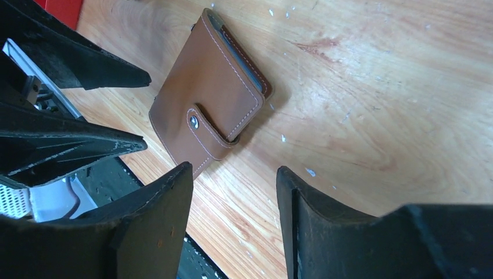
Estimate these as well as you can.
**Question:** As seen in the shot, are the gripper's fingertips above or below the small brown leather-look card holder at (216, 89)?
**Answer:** Below.

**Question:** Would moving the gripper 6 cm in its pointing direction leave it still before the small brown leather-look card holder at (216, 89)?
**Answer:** No.

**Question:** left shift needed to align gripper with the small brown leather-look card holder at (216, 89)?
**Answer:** Yes.

